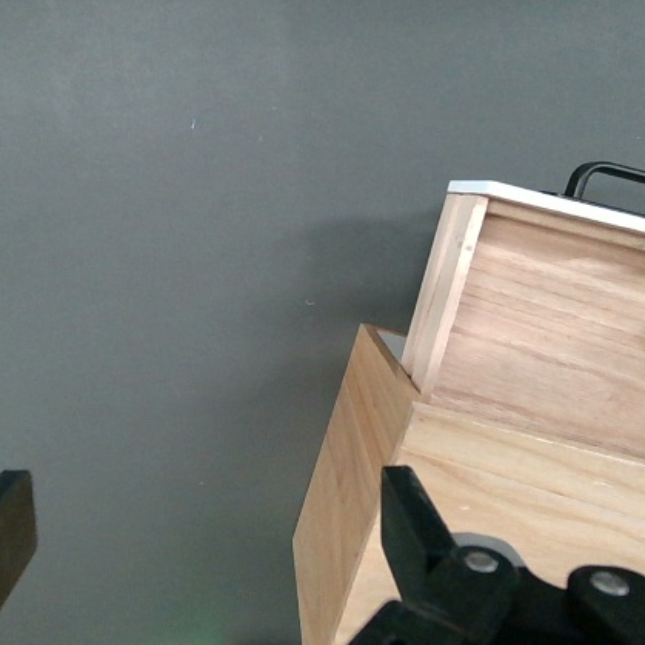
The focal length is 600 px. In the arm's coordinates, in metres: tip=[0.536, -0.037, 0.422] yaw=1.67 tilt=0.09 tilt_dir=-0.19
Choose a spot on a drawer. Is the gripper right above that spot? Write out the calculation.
Drawer: at (567, 353)
Where the gripper would land: (249, 267)
Offset right in the picture ≈ 0.249 m
Offset up in the picture ≈ -0.050 m
Picture right, in the arm's axes = (cos(yaw), sin(yaw)) = (cos(1.67), sin(1.67)) = (-0.099, 0.995)
Picture up, in the arm's axes = (-sin(yaw), cos(yaw)) = (-0.995, -0.099)
Move = offset right × picture right + offset up × picture up = 0.249 × (-0.099, 0.995) + (-0.050) × (-0.995, -0.099) = (0.025, 0.253) m
Goal = tip + move = (0.536, -0.037) + (0.025, 0.253) = (0.561, 0.216) m
Distance to move = √(0.025² + 0.253²) = 0.254 m
Lined up (within 0.02 m)? 0.254 ≥ 0.02, so no
